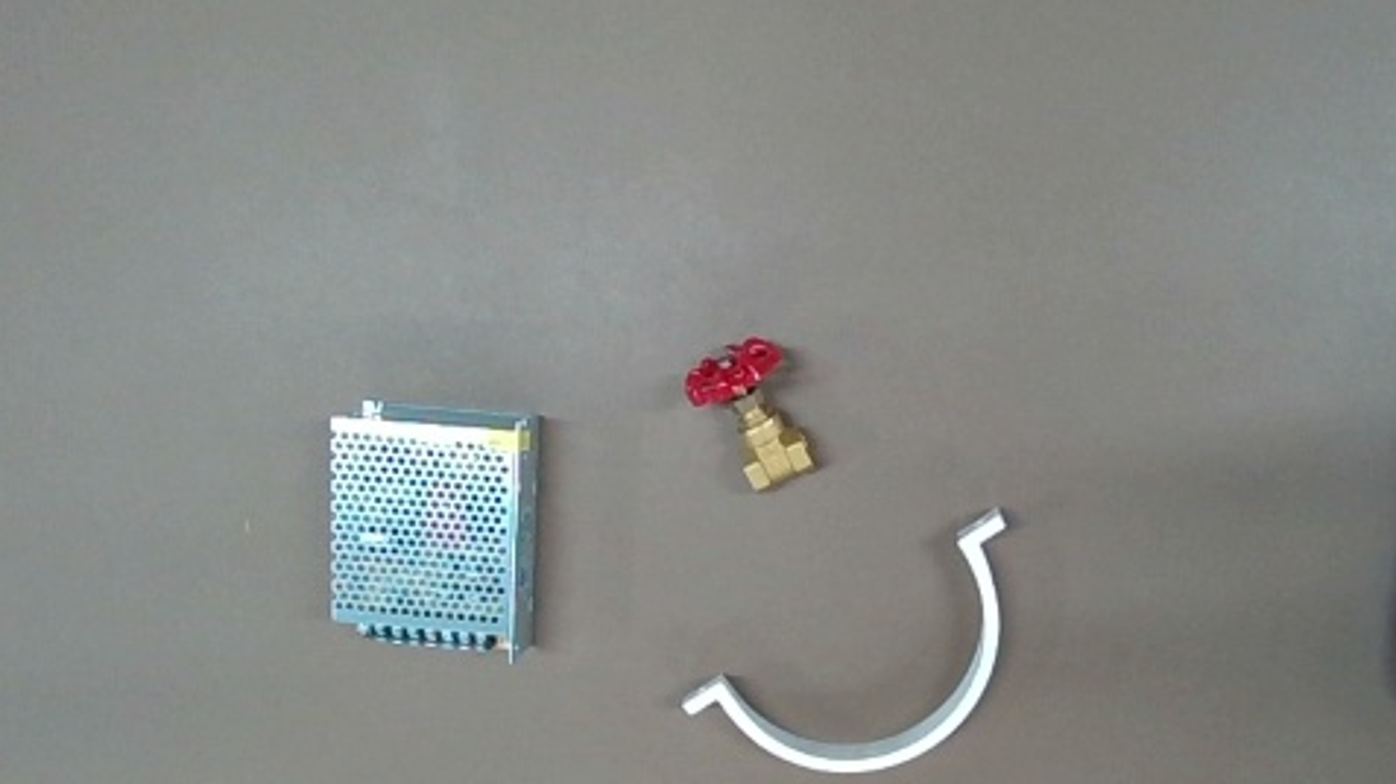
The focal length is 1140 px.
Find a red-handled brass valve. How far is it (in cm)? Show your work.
Position in the image: (777, 454)
Edges: (725, 350), (779, 483)
Apparent size = sqrt((779 - 725)**2 + (483 - 350)**2) = 144 px
True size ~ 7.3 cm
Depth = focal length * true size / apparent size = 1140 * 7.3 / 144 = 57.8 cm
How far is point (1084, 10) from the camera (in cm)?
56.0
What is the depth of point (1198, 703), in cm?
62.4
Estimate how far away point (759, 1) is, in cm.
56.7
